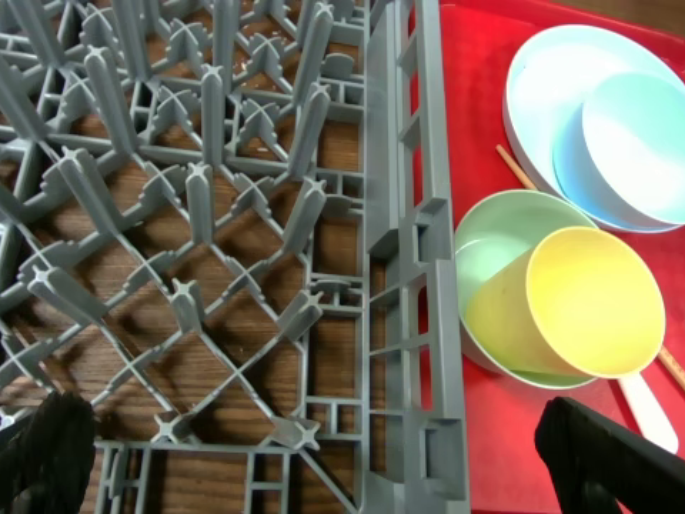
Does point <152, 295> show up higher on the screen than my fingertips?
yes
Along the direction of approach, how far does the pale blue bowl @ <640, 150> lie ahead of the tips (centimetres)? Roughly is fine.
30 cm
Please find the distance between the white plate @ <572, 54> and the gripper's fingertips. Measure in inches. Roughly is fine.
17 in
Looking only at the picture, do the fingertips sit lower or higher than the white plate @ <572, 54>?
lower
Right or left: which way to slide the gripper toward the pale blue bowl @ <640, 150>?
right
